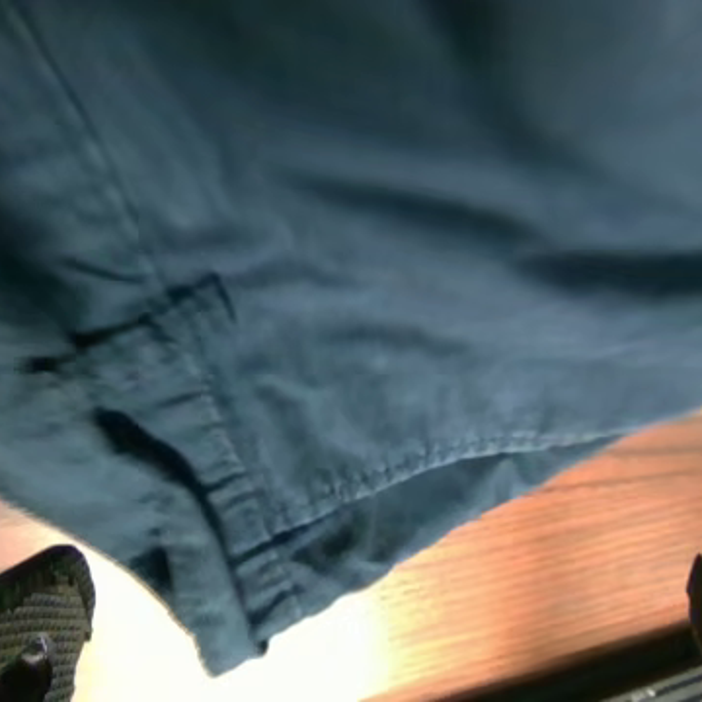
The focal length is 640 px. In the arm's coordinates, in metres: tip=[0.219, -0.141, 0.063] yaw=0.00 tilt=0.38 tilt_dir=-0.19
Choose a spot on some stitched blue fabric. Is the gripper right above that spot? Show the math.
Stitched blue fabric: at (256, 266)
Going straight down, the gripper lands at: (280, 352)
Offset right in the picture ≈ -0.003 m
Offset up in the picture ≈ 0.021 m
Picture right, in the arm's axes = (cos(yaw), sin(yaw)) = (cos(0.00), sin(0.00)) = (1.000, 0.000)
Picture up, in the arm's axes = (-sin(yaw), cos(yaw)) = (0.000, 1.000)
Move = offset right · picture right + offset up · picture up = -0.003 · (1.000, 0.000) + 0.021 · (0.000, 1.000) = (-0.003, 0.021) m
Goal = tip + move = (0.219, -0.141) + (-0.003, 0.021) = (0.216, -0.120) m
Distance to move = √((-0.003)² + 0.021²) = 0.021 m
Lined up (within 0.02 m)? 0.021 ≥ 0.02, so no
